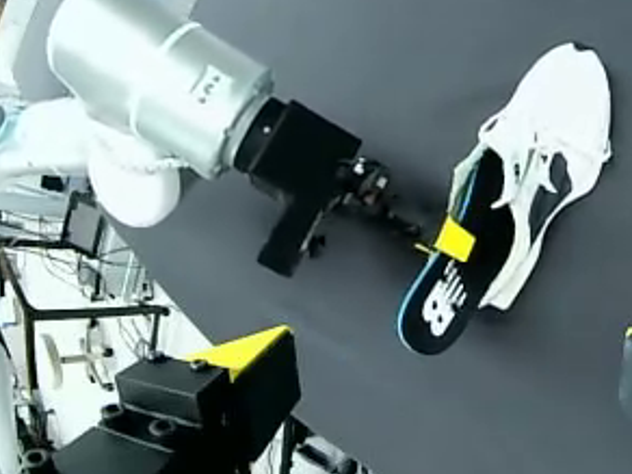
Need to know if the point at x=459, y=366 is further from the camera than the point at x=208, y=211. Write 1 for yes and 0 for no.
0
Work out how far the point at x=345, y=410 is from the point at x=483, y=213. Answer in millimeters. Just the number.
346
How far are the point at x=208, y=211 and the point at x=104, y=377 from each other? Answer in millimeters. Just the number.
2434
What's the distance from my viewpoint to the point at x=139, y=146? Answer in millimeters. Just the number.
359
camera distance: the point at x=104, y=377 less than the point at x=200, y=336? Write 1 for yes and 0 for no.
0
